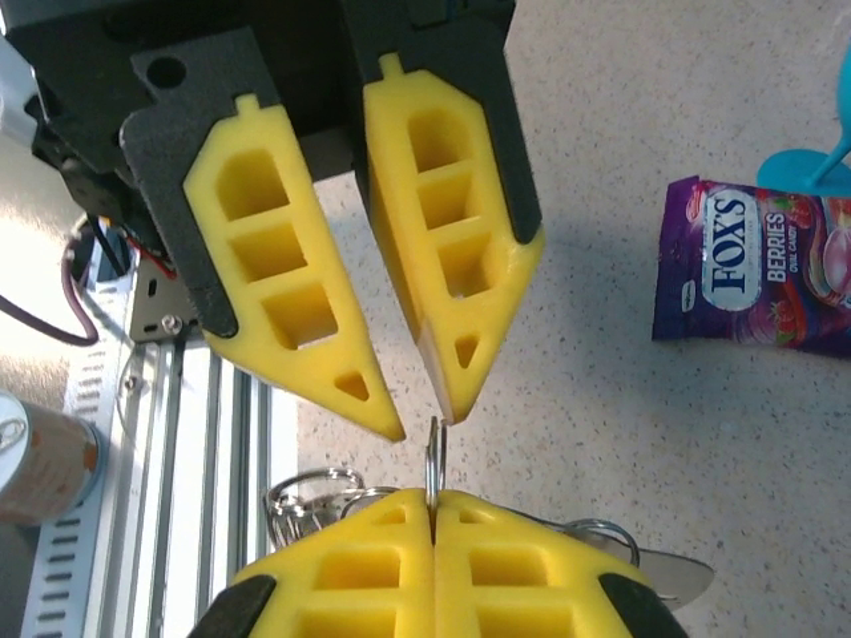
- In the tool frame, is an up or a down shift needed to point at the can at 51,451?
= down
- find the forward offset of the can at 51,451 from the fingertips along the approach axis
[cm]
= 17.5
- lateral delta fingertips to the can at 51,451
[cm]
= 22.9 left
